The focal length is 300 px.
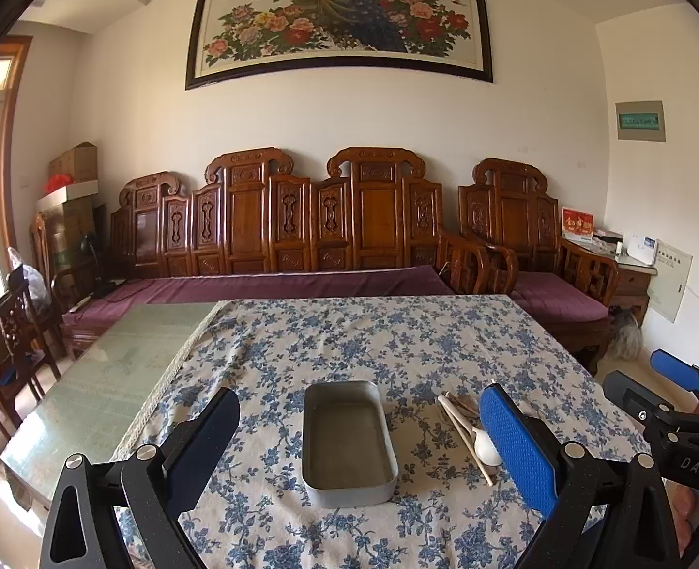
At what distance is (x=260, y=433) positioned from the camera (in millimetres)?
436

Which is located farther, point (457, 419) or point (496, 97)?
point (496, 97)

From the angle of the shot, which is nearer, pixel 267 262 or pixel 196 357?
pixel 196 357

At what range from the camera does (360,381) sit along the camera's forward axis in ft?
1.60

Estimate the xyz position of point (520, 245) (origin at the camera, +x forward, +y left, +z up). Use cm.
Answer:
(153.6, -99.7, 24.4)

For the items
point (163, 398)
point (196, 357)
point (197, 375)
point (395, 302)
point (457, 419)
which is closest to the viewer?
point (457, 419)

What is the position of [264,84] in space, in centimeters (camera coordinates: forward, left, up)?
(136.6, 49.0, 114.1)

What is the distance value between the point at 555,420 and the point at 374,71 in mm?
1738

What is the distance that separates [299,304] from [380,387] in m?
0.44

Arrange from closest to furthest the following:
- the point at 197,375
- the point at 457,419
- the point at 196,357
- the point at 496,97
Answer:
the point at 457,419, the point at 197,375, the point at 196,357, the point at 496,97

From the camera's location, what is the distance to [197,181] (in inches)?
60.50

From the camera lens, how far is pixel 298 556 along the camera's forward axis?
238mm

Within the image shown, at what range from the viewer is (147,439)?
387 millimetres

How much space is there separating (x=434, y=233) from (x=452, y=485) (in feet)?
4.50

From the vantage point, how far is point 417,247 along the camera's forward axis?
1558mm

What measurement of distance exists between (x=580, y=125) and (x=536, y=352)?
185.5cm

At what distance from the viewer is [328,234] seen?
154.7 cm

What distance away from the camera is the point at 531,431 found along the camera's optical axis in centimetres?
7.3

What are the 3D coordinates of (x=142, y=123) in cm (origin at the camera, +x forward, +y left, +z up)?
(137.9, 134.8, 107.3)

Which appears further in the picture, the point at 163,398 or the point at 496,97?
the point at 496,97

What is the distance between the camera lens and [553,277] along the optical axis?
1.42 m

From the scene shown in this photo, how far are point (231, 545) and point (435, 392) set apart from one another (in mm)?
440

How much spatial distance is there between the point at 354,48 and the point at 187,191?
1266 mm
